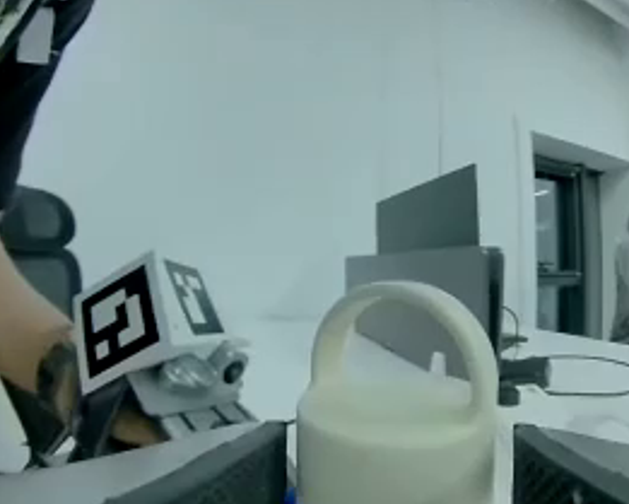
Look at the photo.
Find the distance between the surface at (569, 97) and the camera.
178.0 cm

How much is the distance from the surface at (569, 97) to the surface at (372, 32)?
131.3 cm

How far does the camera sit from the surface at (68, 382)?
20.1 cm

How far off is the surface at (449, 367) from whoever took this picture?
59.5 cm

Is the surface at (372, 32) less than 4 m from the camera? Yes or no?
yes

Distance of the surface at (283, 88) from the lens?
145.9 cm

